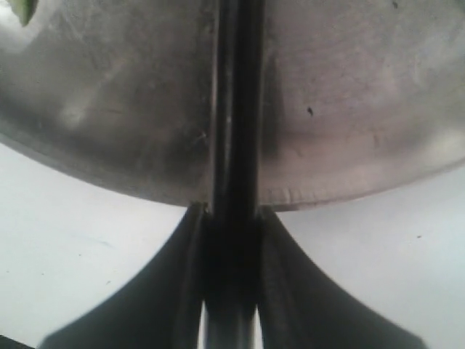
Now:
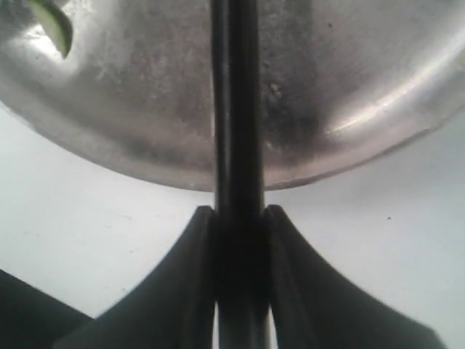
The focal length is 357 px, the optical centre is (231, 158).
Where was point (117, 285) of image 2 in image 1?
hidden
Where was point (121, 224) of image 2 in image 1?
[110, 248]
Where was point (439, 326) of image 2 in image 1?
out of view
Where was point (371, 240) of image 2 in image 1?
[412, 245]
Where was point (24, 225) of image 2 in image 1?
out of view
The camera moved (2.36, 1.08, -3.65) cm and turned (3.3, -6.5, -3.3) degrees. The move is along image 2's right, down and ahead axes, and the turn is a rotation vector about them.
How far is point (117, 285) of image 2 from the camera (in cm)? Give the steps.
Same point in image 1: hidden, so can't triangulate
Estimated depth: about 22.5 cm
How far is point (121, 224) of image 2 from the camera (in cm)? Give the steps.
Same point in image 1: (110, 248)
Lens distortion: small
Without the rotation = (110, 248) rotated by (-3.3, 6.5, 3.3) degrees = (147, 261)
Shift in y = 261 - 224 = 37 px
Pixels from centre = 261 - 158 = 103 px
Depth = (focal length * move down - pixels from centre * move ahead) / shift = (357 * 1.08 - 103 * (-3.65)) / 37 = (385.56 - (-375.95)) / 37 = 761.51 / 37 = 20.6 cm
